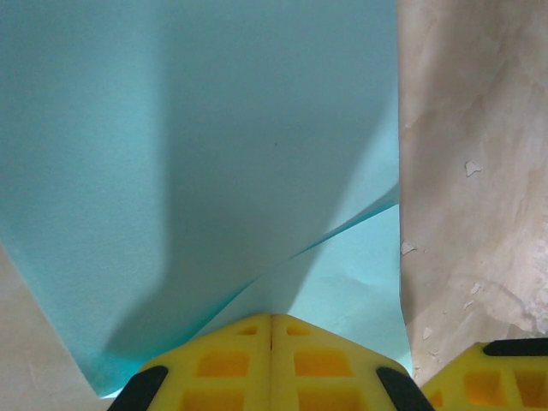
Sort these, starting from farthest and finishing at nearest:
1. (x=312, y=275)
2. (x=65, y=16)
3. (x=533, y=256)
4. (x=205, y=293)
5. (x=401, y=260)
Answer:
(x=533, y=256) → (x=401, y=260) → (x=312, y=275) → (x=205, y=293) → (x=65, y=16)

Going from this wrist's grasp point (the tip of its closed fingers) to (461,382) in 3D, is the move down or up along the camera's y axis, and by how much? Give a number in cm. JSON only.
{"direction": "down", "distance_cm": 1.8}

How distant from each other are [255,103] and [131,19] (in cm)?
3.0

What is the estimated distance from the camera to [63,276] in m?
0.062

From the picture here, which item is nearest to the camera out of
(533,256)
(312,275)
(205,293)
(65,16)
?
(65,16)

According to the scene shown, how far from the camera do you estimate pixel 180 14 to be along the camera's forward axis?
64 millimetres

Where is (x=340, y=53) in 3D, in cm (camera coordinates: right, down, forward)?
(1.9, -4.1, 9.0)

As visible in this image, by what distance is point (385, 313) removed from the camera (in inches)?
5.05

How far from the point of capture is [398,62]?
0.104 metres

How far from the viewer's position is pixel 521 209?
196 mm

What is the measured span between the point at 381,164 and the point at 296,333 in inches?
2.39

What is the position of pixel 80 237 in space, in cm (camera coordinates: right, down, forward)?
(-3.5, 0.5, 6.2)

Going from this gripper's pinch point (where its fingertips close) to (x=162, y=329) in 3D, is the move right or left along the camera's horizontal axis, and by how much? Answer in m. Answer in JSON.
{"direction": "left", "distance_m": 0.025}

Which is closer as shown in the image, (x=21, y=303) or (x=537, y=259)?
(x=21, y=303)

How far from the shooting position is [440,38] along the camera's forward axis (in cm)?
11.5

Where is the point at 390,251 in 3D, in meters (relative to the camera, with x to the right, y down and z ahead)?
(0.044, 0.016, 0.122)

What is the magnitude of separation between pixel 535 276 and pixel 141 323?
0.919ft

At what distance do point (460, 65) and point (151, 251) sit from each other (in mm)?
128

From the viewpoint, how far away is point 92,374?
69mm

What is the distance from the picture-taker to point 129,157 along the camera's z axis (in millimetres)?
64

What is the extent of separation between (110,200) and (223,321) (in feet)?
0.136

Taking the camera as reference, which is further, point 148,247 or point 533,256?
point 533,256

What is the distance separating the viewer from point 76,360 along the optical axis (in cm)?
6.6

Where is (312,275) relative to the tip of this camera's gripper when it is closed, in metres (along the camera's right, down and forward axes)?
(0.013, -0.014, 0.008)

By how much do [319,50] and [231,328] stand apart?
73mm

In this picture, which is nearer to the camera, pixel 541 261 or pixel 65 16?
pixel 65 16

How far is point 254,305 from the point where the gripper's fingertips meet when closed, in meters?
0.010
